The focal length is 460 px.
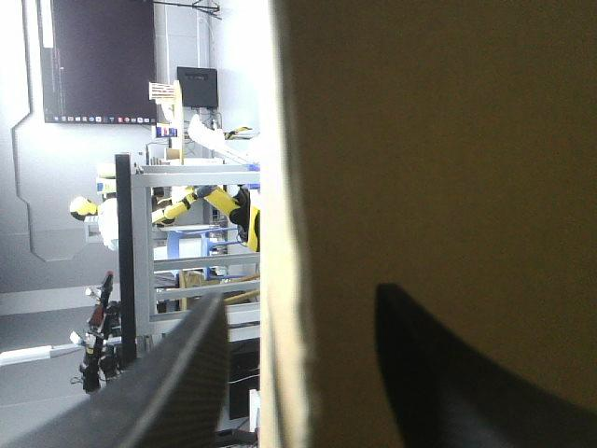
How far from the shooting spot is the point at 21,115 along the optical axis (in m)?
5.013

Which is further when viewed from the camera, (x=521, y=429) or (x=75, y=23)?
(x=75, y=23)

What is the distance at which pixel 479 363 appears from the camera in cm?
8.0

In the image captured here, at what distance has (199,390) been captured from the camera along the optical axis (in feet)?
0.258

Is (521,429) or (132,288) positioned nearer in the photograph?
(521,429)

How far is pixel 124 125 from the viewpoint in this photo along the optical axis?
5304 mm

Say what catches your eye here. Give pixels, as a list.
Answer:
- box [438, 141]

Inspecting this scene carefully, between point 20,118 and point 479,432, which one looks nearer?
point 479,432

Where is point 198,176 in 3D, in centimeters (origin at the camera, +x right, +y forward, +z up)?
(-34.5, 164.7, 8.6)

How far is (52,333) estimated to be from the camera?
4508 mm

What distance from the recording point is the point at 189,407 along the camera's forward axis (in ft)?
0.237

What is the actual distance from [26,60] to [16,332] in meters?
2.810

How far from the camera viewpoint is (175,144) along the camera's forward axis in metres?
3.162

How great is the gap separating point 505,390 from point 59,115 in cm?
574.7

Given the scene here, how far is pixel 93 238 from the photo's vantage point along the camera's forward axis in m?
2.477

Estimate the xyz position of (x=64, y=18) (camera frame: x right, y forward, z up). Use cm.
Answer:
(-242.7, 492.2, 193.3)

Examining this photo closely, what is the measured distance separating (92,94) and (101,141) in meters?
0.517

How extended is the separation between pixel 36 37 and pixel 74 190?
1664 mm
